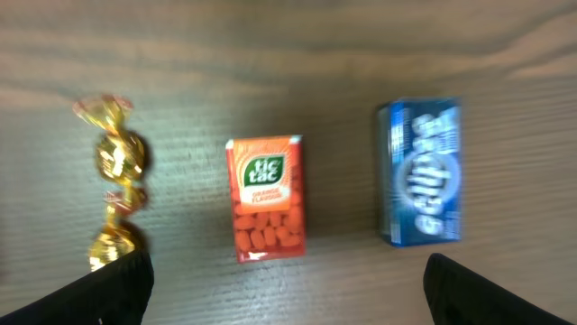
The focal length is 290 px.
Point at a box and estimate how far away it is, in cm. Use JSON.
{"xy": [419, 121], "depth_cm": 15.4}
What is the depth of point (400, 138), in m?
0.15
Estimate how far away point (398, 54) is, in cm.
17.8
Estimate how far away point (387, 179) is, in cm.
15.8
